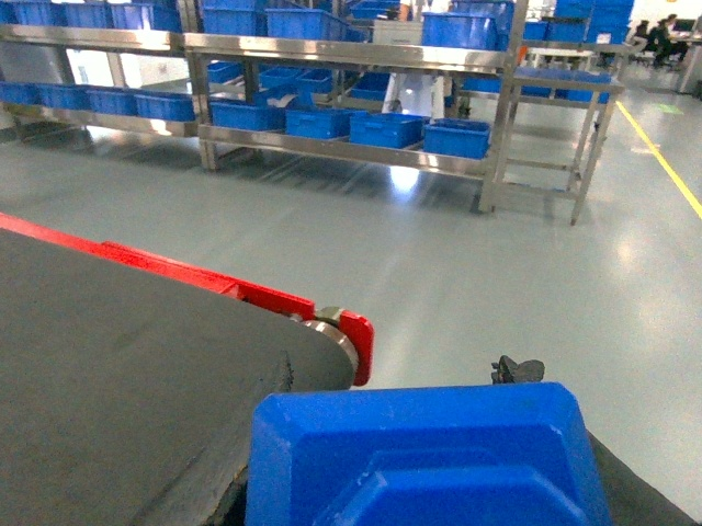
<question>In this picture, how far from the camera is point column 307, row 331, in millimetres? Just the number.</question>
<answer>454</answer>
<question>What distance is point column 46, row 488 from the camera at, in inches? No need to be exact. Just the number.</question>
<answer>11</answer>
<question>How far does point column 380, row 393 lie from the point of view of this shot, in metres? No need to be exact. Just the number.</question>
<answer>0.07</answer>
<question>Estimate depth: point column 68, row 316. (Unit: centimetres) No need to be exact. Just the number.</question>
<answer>45</answer>
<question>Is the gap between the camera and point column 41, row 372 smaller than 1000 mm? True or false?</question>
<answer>true</answer>
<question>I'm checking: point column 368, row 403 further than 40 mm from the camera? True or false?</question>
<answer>true</answer>
